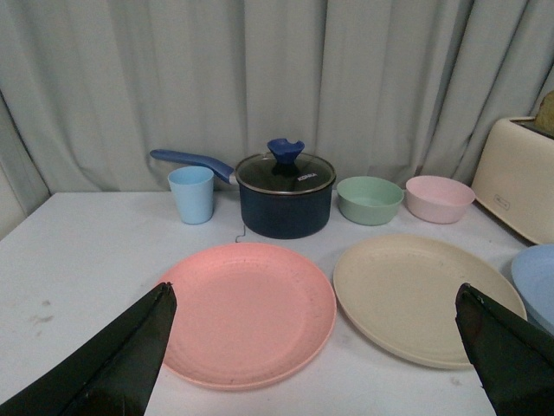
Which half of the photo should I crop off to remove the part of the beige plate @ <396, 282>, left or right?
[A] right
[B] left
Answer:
A
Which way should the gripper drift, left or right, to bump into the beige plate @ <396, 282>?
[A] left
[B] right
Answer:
B
